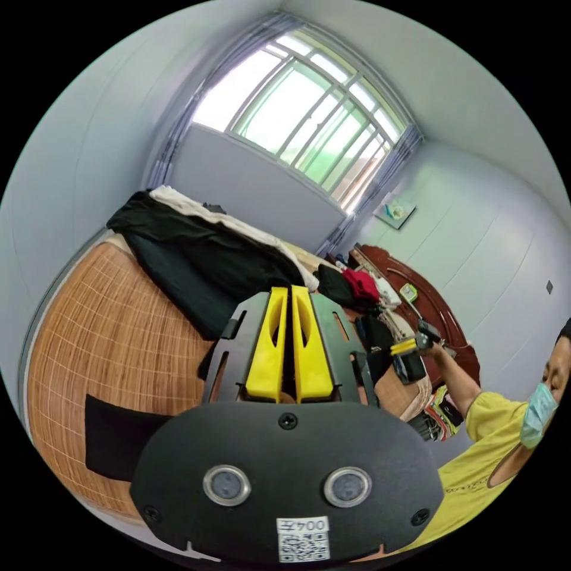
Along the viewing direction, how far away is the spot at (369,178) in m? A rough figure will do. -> Depth: 2.7 m.
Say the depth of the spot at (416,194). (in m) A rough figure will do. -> Roughly 2.3 m.
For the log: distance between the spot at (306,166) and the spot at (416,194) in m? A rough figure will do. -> Around 2.1 m.
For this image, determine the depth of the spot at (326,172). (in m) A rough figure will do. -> 2.5 m or so.
